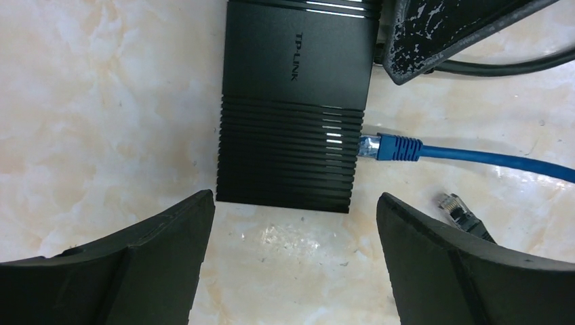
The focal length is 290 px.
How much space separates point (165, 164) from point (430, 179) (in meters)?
0.15

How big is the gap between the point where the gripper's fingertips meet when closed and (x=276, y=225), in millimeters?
32

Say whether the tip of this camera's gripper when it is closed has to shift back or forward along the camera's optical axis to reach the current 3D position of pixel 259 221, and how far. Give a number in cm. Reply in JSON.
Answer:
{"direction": "forward", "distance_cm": 2.3}

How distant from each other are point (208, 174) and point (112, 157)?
5.3 centimetres

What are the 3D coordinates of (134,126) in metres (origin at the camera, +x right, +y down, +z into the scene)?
(-0.085, -0.020, 0.157)

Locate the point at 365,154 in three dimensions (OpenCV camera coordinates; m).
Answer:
(0.037, -0.004, 0.148)

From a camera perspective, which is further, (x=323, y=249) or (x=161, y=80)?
(x=323, y=249)

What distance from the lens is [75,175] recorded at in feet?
0.53

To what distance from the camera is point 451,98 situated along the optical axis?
0.16 m

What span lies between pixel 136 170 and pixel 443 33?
0.16 m

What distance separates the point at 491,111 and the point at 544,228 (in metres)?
0.09

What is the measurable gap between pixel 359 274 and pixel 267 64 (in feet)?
0.45

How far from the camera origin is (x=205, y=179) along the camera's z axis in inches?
6.52

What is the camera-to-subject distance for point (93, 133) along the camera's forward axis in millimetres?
158

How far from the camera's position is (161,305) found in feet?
0.30

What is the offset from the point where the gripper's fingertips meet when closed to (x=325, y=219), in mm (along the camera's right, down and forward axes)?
(19, 15, 24)

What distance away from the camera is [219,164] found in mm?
136

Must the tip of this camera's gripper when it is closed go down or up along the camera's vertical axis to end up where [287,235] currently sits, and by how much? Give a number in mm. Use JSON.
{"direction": "down", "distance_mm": 24}

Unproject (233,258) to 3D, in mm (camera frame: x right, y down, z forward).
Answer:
(-36, 59, 178)

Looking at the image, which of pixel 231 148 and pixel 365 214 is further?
pixel 365 214

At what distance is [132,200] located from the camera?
0.17m

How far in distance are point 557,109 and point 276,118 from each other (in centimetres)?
15.7

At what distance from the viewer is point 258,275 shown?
18.1 cm

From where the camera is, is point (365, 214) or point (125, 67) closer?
point (125, 67)

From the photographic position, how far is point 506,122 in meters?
0.16
